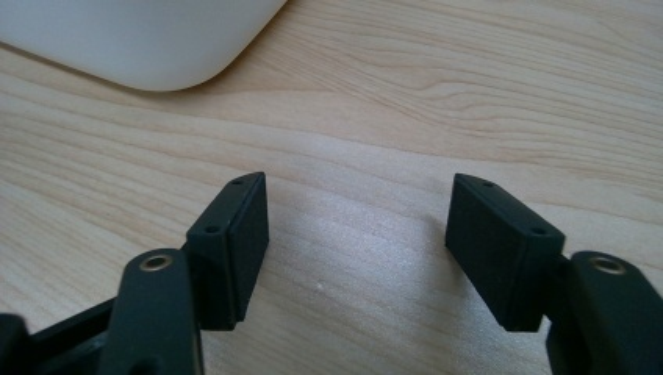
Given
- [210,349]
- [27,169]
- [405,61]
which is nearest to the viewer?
[210,349]

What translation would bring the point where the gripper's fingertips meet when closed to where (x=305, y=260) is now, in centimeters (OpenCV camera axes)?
(-1.7, 1.4, -0.7)

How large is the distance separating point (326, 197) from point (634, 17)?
0.180 meters

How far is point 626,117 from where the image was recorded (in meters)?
0.135

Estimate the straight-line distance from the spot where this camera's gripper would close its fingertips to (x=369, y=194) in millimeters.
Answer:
9

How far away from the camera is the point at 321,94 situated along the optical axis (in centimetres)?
13.9

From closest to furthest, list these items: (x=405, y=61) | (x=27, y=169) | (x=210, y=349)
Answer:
1. (x=210, y=349)
2. (x=27, y=169)
3. (x=405, y=61)

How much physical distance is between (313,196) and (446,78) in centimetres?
7.9

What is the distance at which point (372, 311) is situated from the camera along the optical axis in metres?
0.098

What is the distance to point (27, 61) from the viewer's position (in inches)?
5.71

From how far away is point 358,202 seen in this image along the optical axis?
11.5cm

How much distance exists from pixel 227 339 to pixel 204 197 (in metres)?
0.047

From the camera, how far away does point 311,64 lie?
147 millimetres

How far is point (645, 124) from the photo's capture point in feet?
0.439

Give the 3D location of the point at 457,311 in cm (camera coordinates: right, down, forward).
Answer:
(3.7, 3.6, 9.9)

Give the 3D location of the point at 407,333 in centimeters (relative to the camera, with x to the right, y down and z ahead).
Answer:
(2.2, 4.1, 9.6)

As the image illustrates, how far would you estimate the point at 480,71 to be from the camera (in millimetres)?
147

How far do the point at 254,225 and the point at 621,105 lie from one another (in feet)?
0.509

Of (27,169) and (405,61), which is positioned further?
(405,61)

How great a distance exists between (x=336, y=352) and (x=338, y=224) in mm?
38

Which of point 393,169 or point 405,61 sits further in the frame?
point 405,61

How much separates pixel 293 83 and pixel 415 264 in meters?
0.087

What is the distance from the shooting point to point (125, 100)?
13.5cm

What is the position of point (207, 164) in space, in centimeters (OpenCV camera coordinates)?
(-4.4, -0.8, 12.1)

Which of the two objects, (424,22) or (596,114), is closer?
(596,114)

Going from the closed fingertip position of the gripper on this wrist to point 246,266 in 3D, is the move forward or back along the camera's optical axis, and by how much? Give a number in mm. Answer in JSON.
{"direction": "back", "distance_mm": 37}

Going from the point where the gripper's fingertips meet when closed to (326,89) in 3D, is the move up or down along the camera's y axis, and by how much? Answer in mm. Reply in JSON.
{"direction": "up", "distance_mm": 49}
